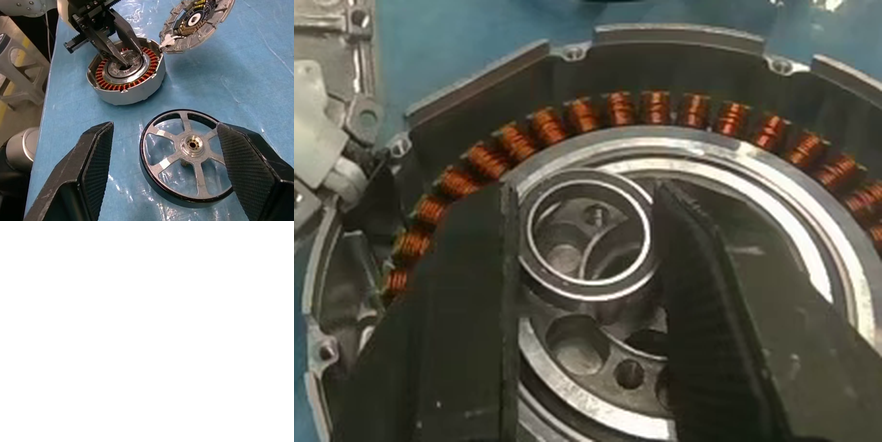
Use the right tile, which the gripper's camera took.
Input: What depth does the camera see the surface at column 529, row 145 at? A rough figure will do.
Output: ~12 centimeters
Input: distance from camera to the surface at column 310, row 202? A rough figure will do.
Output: ~10 centimeters
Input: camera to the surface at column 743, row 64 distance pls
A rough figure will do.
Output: ~12 centimeters
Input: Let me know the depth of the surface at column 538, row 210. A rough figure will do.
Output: ~11 centimeters
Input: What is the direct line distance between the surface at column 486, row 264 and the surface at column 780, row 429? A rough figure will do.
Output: ~3 centimeters
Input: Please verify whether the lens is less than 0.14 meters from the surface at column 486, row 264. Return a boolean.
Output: true
